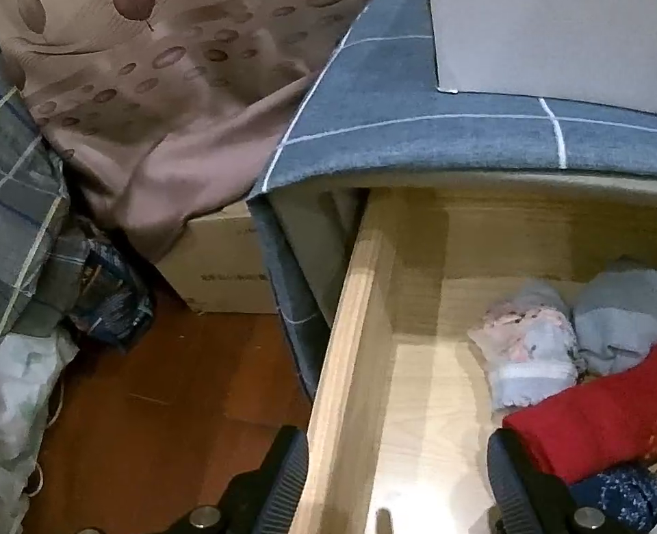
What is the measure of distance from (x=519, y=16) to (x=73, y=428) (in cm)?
92.0

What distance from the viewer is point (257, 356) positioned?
27.00 inches

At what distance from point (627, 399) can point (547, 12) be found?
7.64 inches

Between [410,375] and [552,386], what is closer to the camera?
[552,386]

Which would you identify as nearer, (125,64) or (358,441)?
(358,441)

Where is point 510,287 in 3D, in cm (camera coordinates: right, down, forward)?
(12.9, 1.3, 28.1)

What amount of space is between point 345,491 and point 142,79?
613 mm

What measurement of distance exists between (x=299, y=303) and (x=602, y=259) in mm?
232

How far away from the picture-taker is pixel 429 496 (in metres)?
0.211

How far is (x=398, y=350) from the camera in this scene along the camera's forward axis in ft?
0.887

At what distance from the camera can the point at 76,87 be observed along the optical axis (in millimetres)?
532

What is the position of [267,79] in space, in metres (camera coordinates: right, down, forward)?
(-0.095, -0.268, 0.559)

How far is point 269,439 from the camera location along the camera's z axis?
0.586 m

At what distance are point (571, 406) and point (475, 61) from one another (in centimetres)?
18.1

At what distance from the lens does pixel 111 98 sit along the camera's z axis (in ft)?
1.849

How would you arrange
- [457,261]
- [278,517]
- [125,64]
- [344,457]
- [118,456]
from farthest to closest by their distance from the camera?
[118,456], [125,64], [457,261], [344,457], [278,517]

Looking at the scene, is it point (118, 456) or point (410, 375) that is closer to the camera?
point (410, 375)

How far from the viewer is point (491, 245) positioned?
12.12 inches

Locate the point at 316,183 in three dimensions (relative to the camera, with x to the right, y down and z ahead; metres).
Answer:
(-0.006, -0.037, 0.185)

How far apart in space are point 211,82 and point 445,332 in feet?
1.670

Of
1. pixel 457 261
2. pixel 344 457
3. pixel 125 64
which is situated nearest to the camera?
pixel 344 457

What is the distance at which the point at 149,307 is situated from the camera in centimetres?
79.5

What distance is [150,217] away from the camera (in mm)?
585
